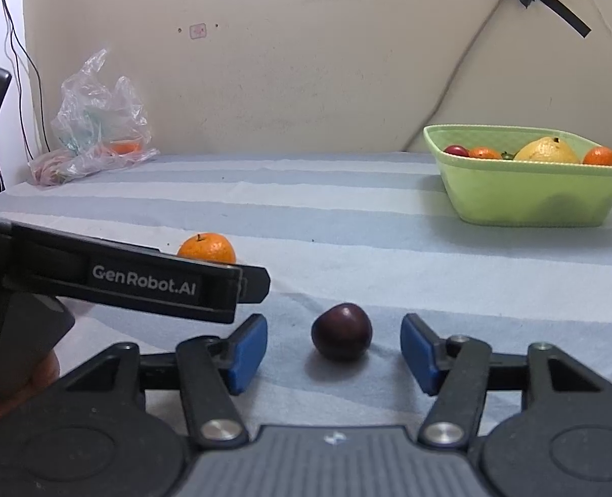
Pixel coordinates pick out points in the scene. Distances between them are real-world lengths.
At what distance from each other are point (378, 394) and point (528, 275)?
0.404ft

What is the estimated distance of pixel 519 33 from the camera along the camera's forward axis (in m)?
0.384

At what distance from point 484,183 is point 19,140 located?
1006 mm

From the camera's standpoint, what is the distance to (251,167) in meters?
0.491

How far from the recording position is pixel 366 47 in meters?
0.471

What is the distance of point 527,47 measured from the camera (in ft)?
1.281

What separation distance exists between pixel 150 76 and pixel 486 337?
0.681 metres

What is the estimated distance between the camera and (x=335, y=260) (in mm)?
243

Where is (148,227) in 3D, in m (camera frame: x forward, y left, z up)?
(0.328, 0.146, 0.018)

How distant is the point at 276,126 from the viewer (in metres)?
0.575

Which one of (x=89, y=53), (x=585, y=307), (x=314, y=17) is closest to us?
(x=585, y=307)

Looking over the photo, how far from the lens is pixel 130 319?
8.11 inches

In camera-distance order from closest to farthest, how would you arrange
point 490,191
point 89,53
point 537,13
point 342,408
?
point 342,408
point 490,191
point 537,13
point 89,53

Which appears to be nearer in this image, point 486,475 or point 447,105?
point 486,475

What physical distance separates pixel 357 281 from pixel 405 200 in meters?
0.134

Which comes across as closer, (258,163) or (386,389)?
(386,389)

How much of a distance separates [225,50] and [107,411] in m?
0.600

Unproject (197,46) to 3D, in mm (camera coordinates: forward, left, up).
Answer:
(550, 187, 334)

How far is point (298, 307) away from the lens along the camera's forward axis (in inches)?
7.96

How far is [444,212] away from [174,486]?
286mm

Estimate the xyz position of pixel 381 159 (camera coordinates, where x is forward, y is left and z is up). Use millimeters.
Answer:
(483, -98, 118)

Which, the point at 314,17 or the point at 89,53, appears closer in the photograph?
the point at 314,17

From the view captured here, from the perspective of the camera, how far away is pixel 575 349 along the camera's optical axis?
13.8 centimetres
